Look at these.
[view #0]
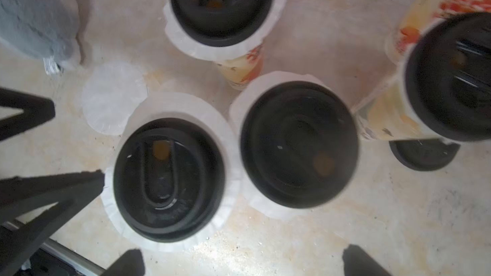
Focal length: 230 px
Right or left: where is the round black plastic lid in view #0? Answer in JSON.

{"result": "left"}

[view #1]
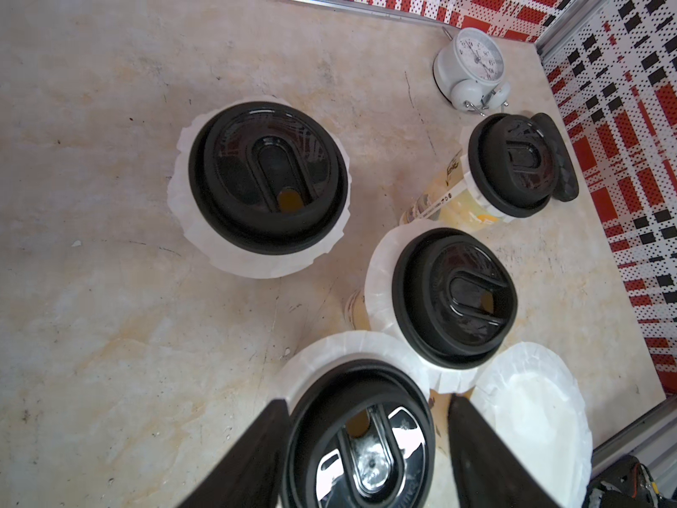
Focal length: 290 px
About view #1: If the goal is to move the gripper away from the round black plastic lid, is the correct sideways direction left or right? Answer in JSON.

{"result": "left"}

